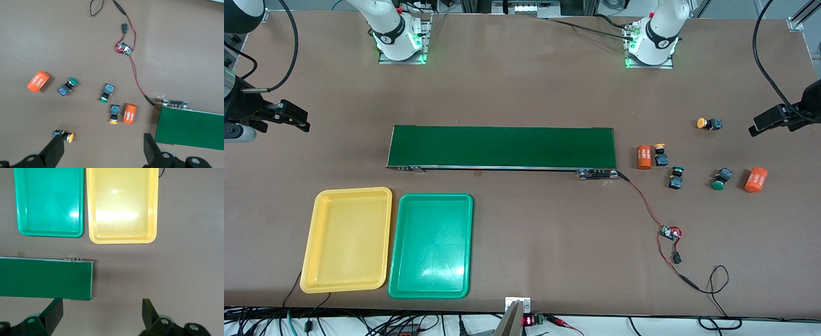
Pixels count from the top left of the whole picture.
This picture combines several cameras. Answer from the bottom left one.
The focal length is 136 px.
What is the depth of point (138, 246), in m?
0.566
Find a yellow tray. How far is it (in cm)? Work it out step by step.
Position in the image: (121, 204)
Endpoints: (87, 206), (157, 206)
Size in the image = 157 - 87 = 70 px
Real size ≈ 26.4 cm
Depth = focal length × real size / size in the image = 136 × 26.4 / 70 = 51.3 cm
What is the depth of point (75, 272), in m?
0.507
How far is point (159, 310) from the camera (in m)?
0.614
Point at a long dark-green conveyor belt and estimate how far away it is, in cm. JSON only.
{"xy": [45, 278], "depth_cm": 50.7}
